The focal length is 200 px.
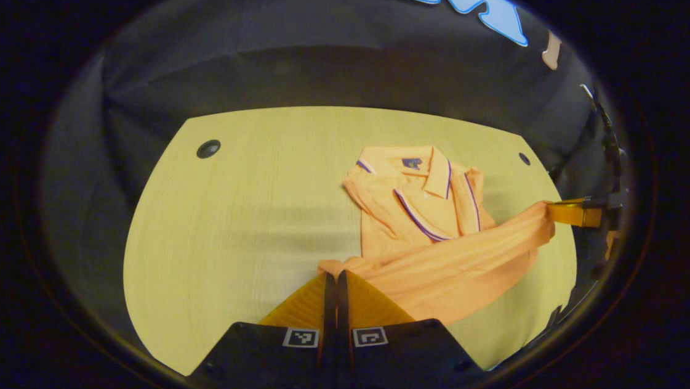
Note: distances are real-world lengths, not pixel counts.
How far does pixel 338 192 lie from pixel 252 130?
0.861ft

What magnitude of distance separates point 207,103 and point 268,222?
417mm

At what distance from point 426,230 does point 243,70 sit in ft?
1.687

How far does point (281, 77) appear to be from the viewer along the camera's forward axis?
0.352 meters

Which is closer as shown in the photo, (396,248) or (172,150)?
(396,248)

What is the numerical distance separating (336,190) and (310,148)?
0.122m

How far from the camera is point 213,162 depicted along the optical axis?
0.325 metres

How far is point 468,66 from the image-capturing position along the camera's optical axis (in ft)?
1.059

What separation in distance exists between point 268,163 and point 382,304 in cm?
32.0

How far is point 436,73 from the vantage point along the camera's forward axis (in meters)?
0.361

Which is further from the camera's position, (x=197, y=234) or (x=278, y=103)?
(x=278, y=103)

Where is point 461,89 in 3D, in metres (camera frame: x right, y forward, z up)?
(0.328, 0.397, 0.324)

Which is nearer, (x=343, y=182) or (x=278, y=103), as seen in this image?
(x=343, y=182)

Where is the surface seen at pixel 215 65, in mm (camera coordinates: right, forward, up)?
(-297, 282, 340)

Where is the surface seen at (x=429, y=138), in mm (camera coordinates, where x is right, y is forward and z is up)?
(207, 432, 153)

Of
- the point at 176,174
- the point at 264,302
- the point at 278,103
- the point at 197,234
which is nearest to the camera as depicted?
the point at 264,302

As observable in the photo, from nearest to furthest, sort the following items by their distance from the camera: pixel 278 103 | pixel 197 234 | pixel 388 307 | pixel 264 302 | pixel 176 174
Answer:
pixel 388 307 → pixel 264 302 → pixel 197 234 → pixel 176 174 → pixel 278 103

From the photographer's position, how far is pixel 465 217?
0.285m

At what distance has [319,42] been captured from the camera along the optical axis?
0.286 meters

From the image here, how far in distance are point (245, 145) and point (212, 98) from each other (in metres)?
0.211

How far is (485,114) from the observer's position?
1.555 feet

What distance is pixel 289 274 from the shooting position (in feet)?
0.749

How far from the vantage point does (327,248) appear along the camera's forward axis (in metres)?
0.255
